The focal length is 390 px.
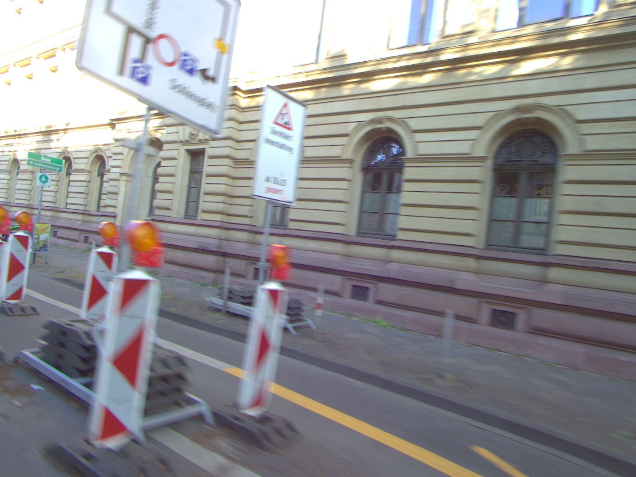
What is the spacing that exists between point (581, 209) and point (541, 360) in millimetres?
2697

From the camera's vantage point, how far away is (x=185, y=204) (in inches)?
513

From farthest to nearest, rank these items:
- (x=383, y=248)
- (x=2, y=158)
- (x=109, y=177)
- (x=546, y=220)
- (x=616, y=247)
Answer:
(x=2, y=158) → (x=109, y=177) → (x=383, y=248) → (x=546, y=220) → (x=616, y=247)

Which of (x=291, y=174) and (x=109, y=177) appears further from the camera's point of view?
(x=109, y=177)

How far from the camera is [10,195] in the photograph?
23276mm

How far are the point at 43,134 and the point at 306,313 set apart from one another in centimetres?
1988

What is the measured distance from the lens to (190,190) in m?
13.0

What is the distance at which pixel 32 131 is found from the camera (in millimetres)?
21193

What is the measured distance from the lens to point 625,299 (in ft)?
21.6

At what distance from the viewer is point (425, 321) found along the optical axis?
8181 millimetres

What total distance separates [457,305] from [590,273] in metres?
2.33

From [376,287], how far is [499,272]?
2573 millimetres

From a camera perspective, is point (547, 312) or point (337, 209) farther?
point (337, 209)

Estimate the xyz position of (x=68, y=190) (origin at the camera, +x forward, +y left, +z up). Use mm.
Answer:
(18997, 12088, 2220)

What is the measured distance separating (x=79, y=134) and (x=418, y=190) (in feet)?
57.8

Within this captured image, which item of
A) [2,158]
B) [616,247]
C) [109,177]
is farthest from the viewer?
[2,158]

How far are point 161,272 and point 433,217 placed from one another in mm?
6935

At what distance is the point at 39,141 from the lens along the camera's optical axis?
21.3 m

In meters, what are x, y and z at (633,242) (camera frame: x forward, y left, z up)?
(6.67, -5.33, -0.07)

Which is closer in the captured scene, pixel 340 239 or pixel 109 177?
pixel 340 239

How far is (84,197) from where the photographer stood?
18.3 metres

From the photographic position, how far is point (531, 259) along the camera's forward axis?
25.2ft

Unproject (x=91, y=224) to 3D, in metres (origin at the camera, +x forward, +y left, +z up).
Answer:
(18.36, 10.65, 0.62)
